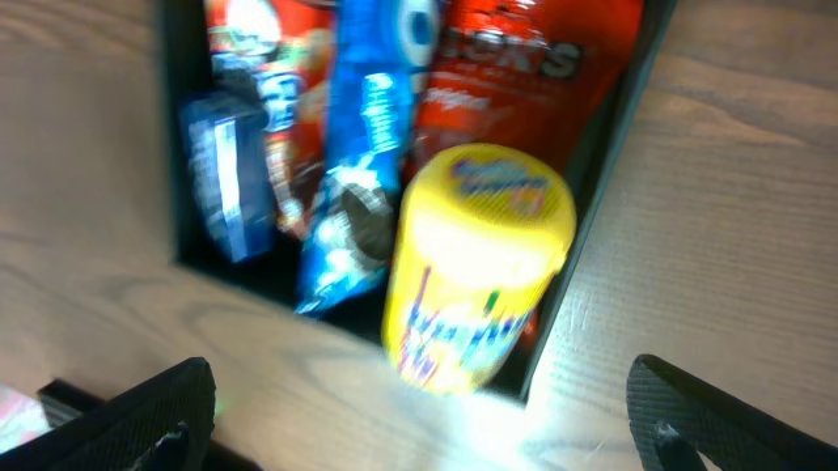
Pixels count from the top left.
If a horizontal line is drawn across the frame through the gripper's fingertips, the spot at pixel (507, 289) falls above it.
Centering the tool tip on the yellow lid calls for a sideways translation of 2.1 centimeters to the right.
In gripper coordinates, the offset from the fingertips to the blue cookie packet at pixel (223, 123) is 8.4 centimeters to the left, 3.8 centimeters up and 11.3 centimeters forward.
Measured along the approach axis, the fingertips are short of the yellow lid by 4.6 centimeters.
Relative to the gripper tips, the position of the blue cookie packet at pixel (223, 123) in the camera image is higher.
